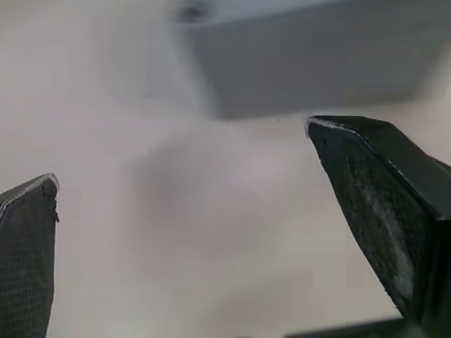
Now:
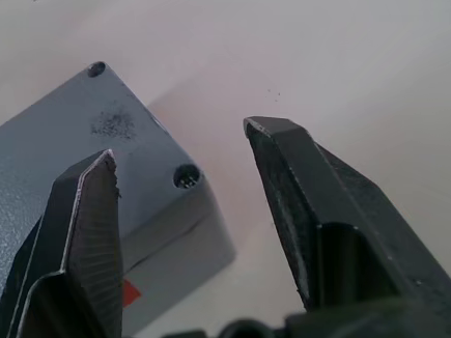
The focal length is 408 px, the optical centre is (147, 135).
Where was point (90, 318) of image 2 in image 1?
on the gripper
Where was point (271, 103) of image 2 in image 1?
out of view
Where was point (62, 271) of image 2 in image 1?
on the gripper
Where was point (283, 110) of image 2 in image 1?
out of view
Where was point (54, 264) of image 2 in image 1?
on the gripper
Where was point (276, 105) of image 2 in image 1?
out of view
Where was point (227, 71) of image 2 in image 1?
out of view
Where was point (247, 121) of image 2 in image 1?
on the gripper
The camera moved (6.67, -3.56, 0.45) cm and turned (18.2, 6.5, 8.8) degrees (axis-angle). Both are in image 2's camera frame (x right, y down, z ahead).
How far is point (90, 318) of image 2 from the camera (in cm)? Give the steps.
Same point in image 1: it moves with the camera, so can't triangulate
Depth ≈ 6.6 cm
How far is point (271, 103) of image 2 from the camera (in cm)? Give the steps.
Same point in image 1: out of view, so can't triangulate
Depth ≈ 17.7 cm
